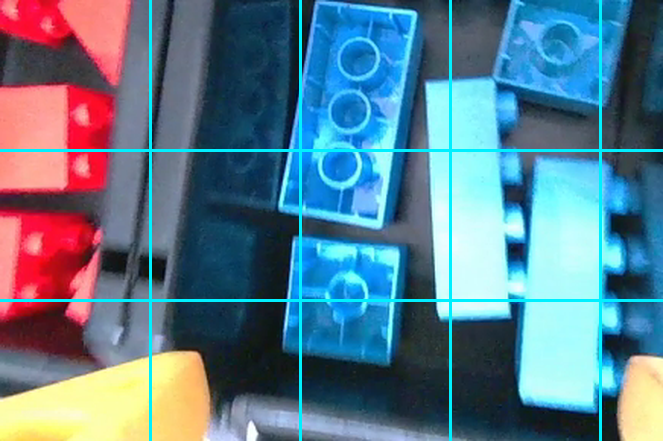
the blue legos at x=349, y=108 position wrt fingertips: 0.8 inches left; 0.3 inches up; 4.0 inches forward
